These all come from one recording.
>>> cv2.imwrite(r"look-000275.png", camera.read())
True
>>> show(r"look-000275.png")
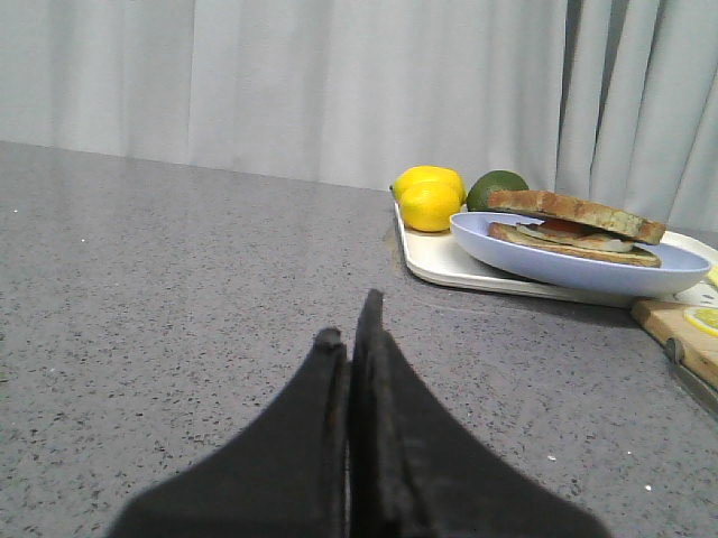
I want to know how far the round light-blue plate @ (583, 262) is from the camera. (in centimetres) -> I'd say 41.4 centimetres.
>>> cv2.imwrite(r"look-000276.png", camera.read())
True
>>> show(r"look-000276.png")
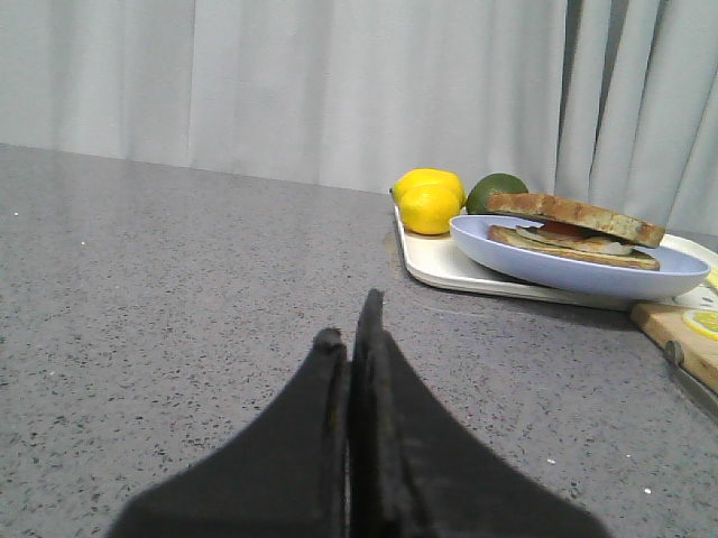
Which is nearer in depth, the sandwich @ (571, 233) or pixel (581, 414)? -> Pixel (581, 414), I think.
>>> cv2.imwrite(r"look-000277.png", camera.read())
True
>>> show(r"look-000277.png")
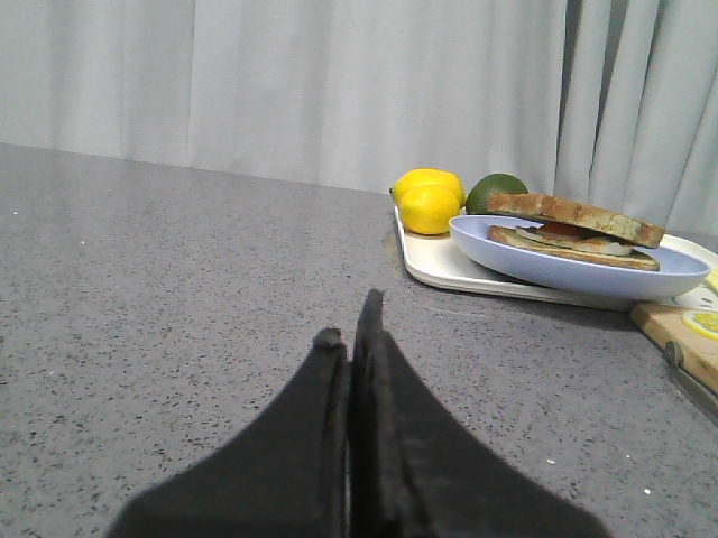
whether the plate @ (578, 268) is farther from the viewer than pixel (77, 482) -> yes
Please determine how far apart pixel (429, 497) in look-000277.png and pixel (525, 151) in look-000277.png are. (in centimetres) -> Somewhere around 77.2 centimetres.
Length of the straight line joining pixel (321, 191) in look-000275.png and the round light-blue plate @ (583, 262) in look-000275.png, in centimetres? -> Roughly 40.4 centimetres.
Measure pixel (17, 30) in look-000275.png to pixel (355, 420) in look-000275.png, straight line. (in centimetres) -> About 81.3 centimetres.
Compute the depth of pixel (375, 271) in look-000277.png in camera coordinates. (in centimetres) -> I'd estimate 48.7 centimetres.
